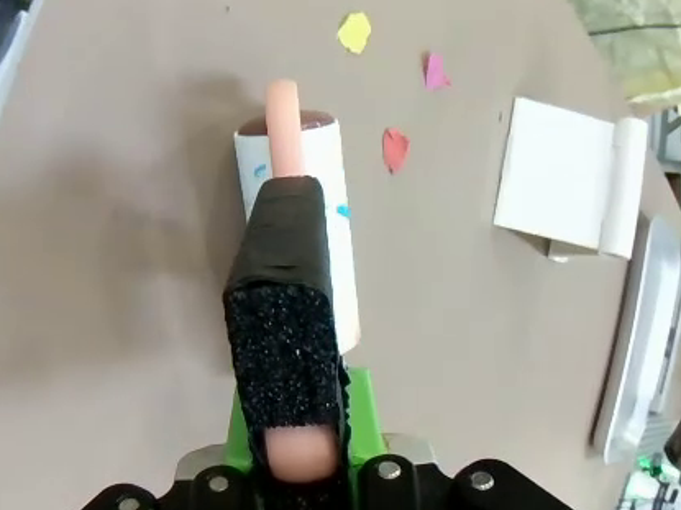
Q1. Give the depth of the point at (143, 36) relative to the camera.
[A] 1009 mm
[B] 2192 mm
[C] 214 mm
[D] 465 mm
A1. C

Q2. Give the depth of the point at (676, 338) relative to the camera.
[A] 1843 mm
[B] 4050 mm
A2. A

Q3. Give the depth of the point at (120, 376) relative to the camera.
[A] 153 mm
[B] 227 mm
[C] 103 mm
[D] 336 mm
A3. B

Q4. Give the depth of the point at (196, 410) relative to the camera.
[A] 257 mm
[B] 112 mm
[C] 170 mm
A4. A

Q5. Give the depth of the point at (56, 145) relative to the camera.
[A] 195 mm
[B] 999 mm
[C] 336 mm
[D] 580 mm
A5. A

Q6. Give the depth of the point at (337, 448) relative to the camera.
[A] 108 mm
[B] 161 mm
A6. A

